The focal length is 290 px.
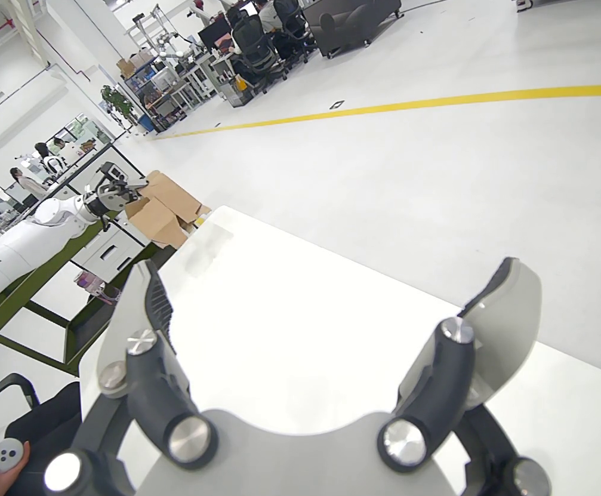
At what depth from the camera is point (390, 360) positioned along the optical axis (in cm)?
35.2

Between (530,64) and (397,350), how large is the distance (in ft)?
7.266

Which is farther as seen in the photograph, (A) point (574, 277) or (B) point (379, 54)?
(B) point (379, 54)

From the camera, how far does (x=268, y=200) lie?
82.25 inches

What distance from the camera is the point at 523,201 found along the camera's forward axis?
3.464 ft

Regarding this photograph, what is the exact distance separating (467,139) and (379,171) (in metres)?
0.499

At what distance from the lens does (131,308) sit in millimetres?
94

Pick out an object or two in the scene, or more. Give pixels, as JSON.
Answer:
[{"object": "carton", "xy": [165, 213]}]

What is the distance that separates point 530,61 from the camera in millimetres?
1601

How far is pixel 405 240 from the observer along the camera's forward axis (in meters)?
1.245

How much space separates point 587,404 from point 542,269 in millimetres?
837

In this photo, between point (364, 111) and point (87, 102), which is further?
point (87, 102)

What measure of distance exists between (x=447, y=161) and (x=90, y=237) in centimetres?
160.7

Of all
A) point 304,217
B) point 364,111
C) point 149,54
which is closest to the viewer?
point 304,217

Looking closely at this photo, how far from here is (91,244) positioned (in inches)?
61.36

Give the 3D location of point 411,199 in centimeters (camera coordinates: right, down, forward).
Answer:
(54.7, -24.5, 138.3)

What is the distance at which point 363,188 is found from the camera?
1637 millimetres

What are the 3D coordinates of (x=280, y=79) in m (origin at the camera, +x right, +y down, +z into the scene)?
(-0.314, -2.488, 4.077)
